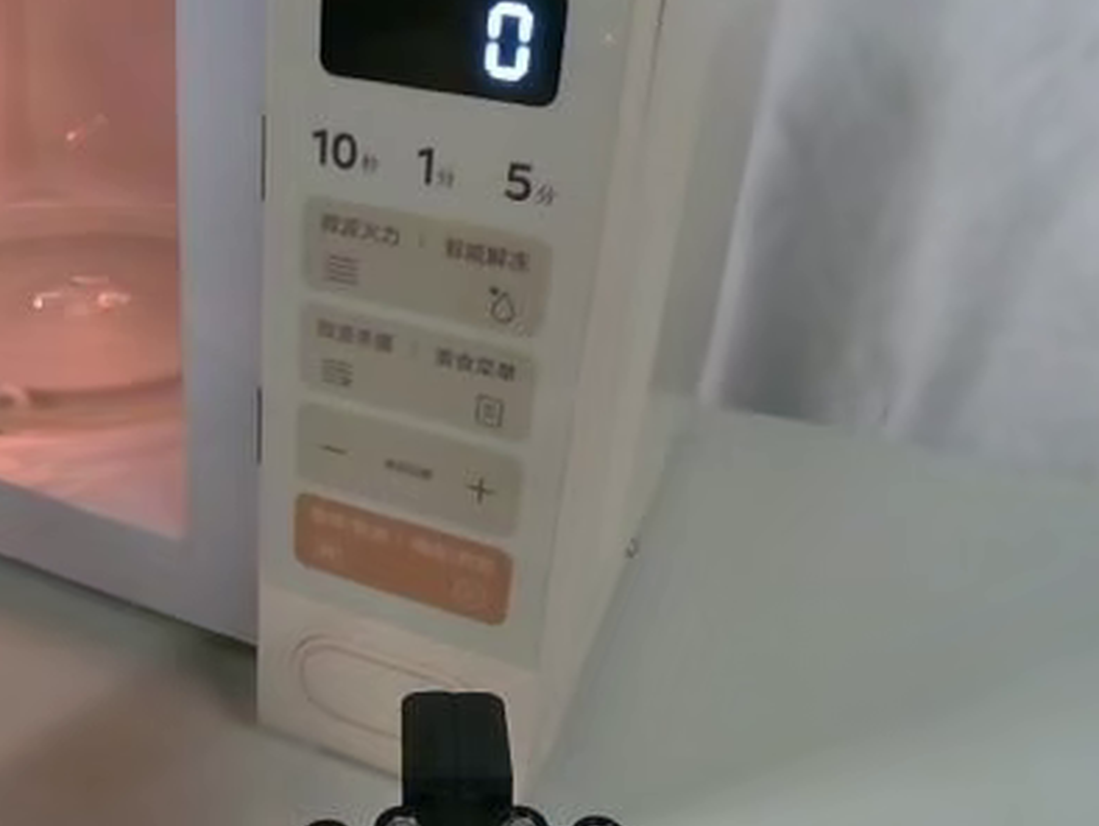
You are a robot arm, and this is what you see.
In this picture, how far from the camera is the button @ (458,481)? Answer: Roughly 27.4 cm from the viewpoint.
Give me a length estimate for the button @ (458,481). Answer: Approximately 6.0 cm.
